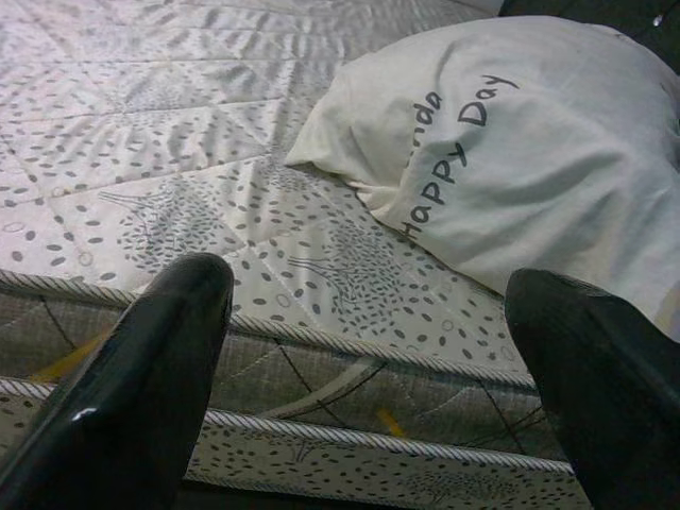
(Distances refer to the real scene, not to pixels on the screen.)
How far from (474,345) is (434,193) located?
126mm

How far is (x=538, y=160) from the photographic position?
0.323m

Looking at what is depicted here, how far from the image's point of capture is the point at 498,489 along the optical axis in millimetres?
386

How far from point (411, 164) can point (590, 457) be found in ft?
0.996

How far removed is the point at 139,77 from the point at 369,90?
0.260 m

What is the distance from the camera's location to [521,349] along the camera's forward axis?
0.322ft

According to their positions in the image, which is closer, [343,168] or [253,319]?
[253,319]

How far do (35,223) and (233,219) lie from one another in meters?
0.132

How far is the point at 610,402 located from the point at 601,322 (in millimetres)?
12

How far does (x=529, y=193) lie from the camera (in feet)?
1.079

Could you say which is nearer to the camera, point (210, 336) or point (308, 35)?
point (210, 336)

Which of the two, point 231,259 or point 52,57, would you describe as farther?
point 52,57

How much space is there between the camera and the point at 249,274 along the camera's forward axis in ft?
1.018

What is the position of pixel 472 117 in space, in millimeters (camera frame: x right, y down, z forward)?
(101, -111, 344)

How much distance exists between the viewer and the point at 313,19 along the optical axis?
0.812 m

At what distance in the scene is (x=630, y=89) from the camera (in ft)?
1.296

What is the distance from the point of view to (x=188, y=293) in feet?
0.255

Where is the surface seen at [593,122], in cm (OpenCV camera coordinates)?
(18.1, -9.8, 31.4)

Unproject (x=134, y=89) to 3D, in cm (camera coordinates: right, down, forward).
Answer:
(-21.9, -17.4, 44.7)

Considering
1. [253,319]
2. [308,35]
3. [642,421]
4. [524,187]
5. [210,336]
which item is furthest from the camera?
[308,35]

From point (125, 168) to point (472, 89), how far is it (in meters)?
0.293

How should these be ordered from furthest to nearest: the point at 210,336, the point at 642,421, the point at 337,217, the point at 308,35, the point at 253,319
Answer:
the point at 308,35 → the point at 337,217 → the point at 253,319 → the point at 210,336 → the point at 642,421

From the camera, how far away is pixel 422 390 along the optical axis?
0.303m
